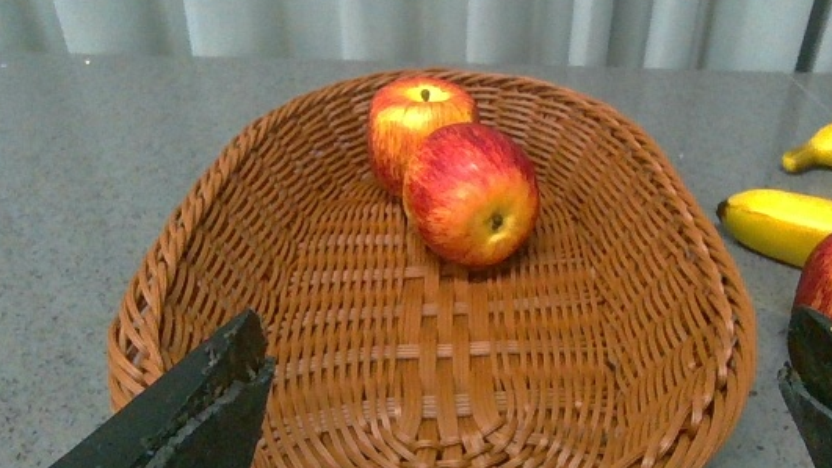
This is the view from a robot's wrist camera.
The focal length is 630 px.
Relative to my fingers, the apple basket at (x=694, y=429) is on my right.
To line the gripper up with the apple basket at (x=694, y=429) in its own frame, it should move 0.060 m to the right and 0.083 m down.
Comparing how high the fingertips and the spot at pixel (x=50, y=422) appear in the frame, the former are higher.
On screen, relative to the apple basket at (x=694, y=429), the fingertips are higher.
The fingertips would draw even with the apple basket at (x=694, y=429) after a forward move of 0.044 m.
